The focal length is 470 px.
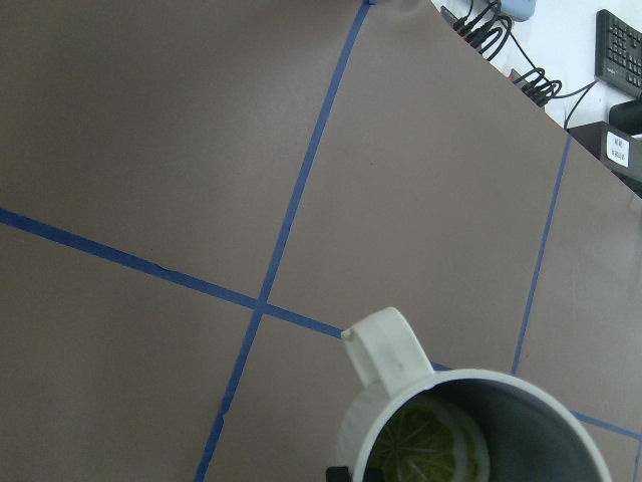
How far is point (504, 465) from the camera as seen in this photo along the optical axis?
0.225 metres

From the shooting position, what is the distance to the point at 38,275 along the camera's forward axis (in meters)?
0.345

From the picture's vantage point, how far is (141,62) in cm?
38.6

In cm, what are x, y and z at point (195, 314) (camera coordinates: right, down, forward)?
(-11.0, 6.2, 40.7)

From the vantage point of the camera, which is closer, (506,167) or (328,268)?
(328,268)

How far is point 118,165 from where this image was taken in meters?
0.376

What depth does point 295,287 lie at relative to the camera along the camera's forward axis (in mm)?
460

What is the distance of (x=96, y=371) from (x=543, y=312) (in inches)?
23.02

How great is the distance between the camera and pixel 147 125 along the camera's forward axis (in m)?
0.388

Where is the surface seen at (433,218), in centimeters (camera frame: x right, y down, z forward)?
(13.5, -3.1, 56.1)

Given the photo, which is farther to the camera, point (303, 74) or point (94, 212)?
point (303, 74)

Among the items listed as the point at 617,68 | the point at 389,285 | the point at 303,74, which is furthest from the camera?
the point at 617,68

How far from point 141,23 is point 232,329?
272mm

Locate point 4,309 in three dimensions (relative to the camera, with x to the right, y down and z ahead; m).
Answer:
(-0.228, 0.047, 0.334)

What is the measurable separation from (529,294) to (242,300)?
1.414 ft

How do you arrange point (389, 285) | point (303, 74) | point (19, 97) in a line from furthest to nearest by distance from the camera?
1. point (389, 285)
2. point (303, 74)
3. point (19, 97)

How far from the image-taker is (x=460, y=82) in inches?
23.17

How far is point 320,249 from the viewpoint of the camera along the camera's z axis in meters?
0.476

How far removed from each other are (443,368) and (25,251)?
0.453 metres

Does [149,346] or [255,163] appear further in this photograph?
[255,163]

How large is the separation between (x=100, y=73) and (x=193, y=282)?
0.603ft

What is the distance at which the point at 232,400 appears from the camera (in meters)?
0.423

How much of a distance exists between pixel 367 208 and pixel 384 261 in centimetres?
6.3
